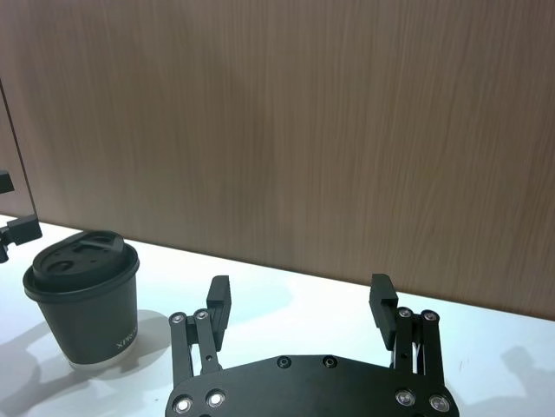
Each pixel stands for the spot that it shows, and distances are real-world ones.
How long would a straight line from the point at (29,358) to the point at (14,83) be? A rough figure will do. 416 millimeters
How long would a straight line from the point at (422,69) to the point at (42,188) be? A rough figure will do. 600 millimeters
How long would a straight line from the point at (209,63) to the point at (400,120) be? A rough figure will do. 225 millimeters
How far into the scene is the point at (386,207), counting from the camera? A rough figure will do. 390 millimeters
